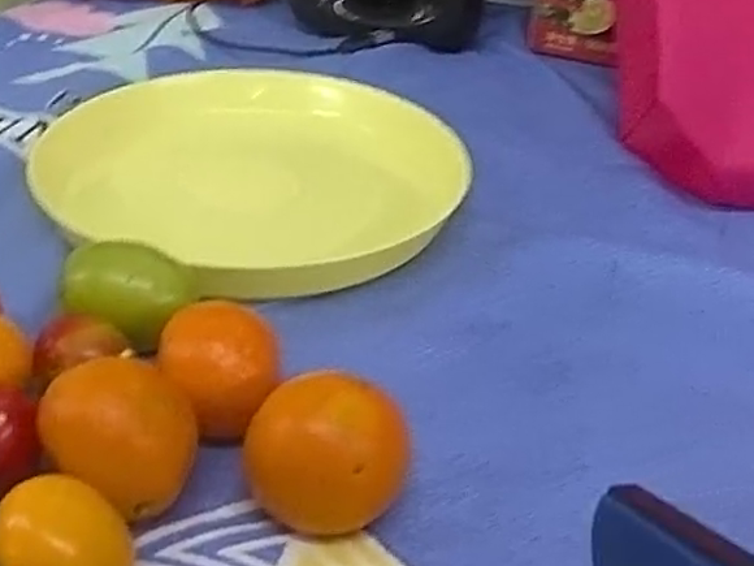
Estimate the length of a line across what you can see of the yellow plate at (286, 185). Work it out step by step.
True size ≈ 17.9 cm
Edges: (29, 184), (468, 184)
Size in pixels = 468 - 29 = 439 px
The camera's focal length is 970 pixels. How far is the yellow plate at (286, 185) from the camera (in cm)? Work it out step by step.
Distance = focal length · true size / size in pixels = 970 · 17.9 / 439 = 39.6 cm
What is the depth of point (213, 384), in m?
0.26
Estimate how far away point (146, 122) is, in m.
0.46
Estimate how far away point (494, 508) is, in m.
0.25
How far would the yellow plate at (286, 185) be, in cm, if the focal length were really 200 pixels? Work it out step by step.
Distance = focal length · true size / size in pixels = 200 · 17.9 / 439 = 8.2 cm
